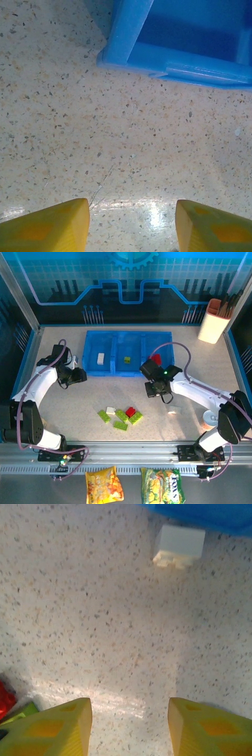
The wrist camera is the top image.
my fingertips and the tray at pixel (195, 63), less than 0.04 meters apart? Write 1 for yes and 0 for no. 0
